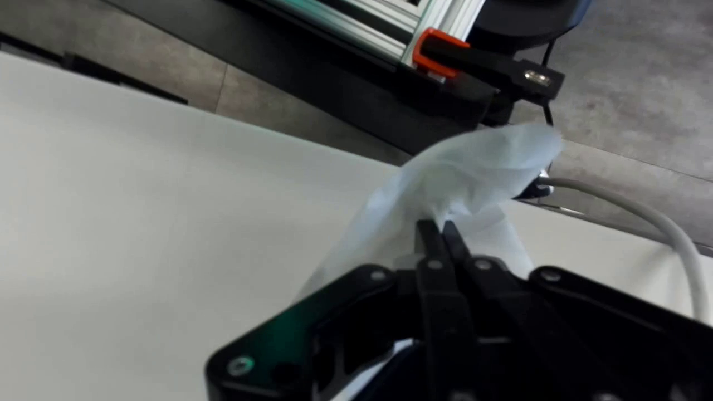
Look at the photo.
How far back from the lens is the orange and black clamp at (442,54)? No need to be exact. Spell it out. twelve inches
